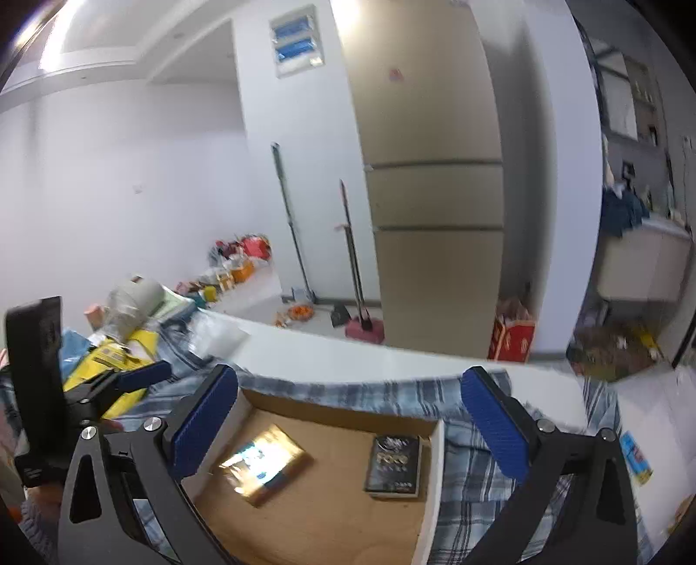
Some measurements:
- What depth would a depth sensor at the camera report for the point at (255, 232)?
- 3.362 m
- Looking at this photo, what's the depth of the point at (448, 140)?
- 0.778 m
- Distance from the point at (448, 140) to the point at (316, 212)?
- 1.040 m
- Say whether the point at (528, 346) sits closer to the lens than the point at (343, 107) does.
- Yep
- From the camera's point of view, which is nearer: the point at (425, 100) or the point at (316, 212)?
- The point at (425, 100)
